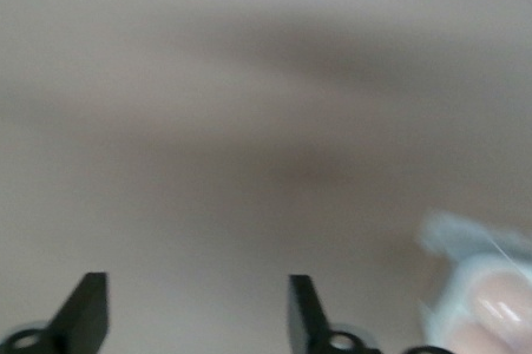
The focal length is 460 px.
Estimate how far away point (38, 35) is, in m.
0.328
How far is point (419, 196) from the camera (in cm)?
32.6
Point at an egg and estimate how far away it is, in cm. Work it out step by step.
Position in the image: (504, 302)
Edge pixels: (485, 275), (528, 339)
Size in the image = √((528 − 485)² + (339 − 275)²) = 77 px
Real size ≈ 5.1 cm
Distance from the camera = focal length × real size / size in the image = 460 × 5.1 / 77 = 30.5 cm
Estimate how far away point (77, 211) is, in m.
0.374
